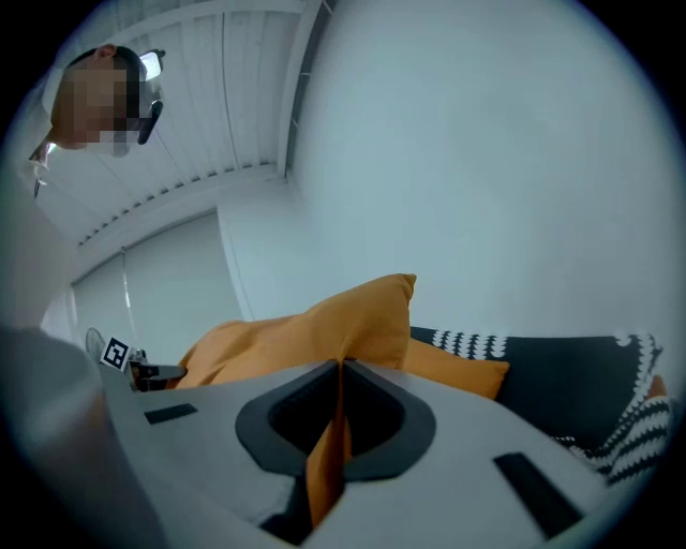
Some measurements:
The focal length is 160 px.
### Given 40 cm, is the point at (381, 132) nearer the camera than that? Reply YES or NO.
NO

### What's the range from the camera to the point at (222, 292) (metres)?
1.727 m

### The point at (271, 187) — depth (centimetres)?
197.3 cm

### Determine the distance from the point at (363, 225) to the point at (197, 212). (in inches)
92.5 in

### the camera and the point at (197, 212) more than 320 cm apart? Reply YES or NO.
NO

